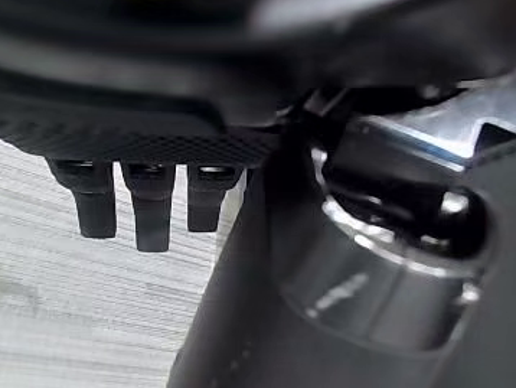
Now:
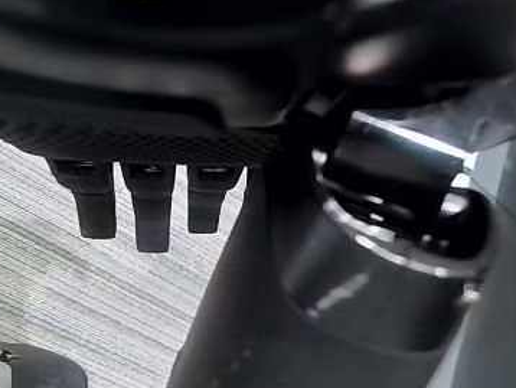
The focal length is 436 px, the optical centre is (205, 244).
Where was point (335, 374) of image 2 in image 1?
on the gripper
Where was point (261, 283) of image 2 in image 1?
on the gripper
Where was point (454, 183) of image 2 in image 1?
on the gripper
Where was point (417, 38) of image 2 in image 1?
on the gripper
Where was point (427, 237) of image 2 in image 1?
on the gripper
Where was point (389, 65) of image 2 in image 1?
on the gripper
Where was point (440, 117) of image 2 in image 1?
on the gripper
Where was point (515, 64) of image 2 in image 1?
on the gripper
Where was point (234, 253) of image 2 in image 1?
on the gripper
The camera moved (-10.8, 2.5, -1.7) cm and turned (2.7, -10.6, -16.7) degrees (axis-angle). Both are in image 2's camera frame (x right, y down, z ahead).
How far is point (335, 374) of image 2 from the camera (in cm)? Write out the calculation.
Same point in image 1: it moves with the camera, so can't triangulate
Estimated depth ≈ 6.9 cm
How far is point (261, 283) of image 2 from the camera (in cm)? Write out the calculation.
Same point in image 1: it moves with the camera, so can't triangulate
Estimated depth ≈ 7.1 cm
